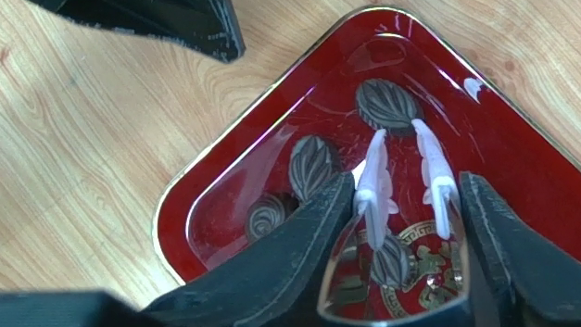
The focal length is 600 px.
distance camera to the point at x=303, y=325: 8 cm
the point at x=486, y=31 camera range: 29 cm
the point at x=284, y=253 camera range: 10 cm
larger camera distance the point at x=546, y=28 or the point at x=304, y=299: The point at x=546, y=28
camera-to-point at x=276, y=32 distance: 32 cm
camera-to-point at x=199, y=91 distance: 33 cm
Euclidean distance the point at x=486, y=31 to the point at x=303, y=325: 25 cm
